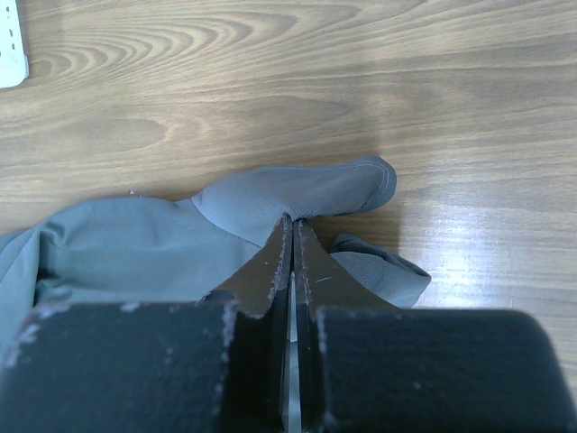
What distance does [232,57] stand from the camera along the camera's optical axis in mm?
272

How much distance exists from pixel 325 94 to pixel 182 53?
0.123 metres

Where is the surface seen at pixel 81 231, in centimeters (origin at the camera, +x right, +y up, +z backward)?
(-23.0, -2.3, -36.9)

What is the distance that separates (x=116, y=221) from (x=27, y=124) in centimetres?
12.7

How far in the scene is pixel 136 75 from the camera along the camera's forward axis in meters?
0.299

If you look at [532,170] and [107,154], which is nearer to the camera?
[532,170]

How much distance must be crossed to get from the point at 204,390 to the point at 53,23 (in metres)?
0.396

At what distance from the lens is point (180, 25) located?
0.281 meters

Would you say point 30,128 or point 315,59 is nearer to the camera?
point 315,59

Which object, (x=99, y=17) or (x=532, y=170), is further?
(x=99, y=17)

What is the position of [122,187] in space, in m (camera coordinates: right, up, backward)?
(-0.161, 0.021, -0.320)

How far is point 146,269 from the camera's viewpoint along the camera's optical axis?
364 millimetres

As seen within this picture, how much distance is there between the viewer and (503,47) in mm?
221

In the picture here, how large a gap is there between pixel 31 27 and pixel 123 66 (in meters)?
0.110

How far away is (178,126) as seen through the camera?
0.294m

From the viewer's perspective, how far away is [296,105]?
0.264 metres

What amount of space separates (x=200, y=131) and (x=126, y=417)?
0.274 metres

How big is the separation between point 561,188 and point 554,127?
3.9cm

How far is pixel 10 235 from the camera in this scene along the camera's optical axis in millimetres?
365

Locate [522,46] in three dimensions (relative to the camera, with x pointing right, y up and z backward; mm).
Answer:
(137, 100, -219)

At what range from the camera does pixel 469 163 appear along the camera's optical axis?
236 mm
